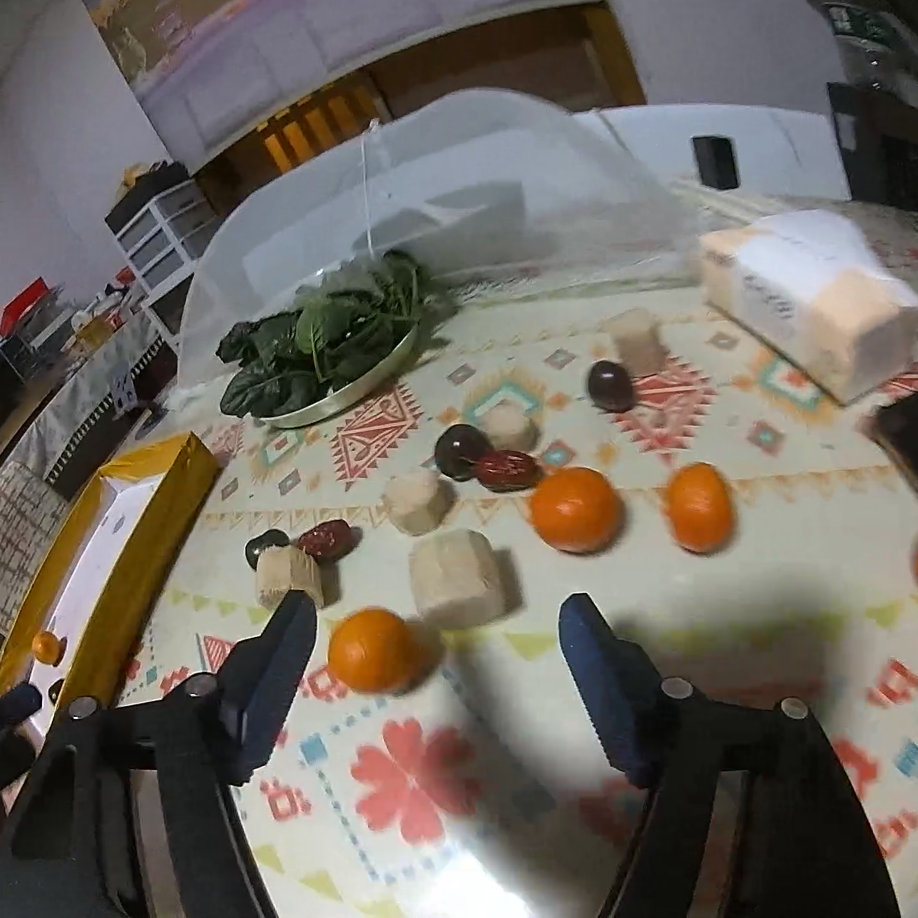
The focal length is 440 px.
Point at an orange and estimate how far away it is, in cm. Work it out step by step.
Position in the image: (575, 507)
Endpoints: (549, 475), (602, 548)
Span in the image = √((602 - 549)² + (548 - 475)²) = 90 px
Actual span ≈ 3.6 cm
Depth = focal length · actual span / span in the image = 440 · 3.6 / 90 = 17.6 cm
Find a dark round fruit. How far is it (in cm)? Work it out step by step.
Position in the image: (460, 446)
Endpoints: (443, 474), (476, 428)
Span in the image = √((476 - 443)² + (474 - 428)²) = 57 px
Actual span ≈ 2.9 cm
Depth = focal length · actual span / span in the image = 440 · 2.9 / 57 = 22.4 cm
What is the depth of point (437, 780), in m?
0.137
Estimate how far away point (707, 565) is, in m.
0.150
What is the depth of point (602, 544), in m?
0.178
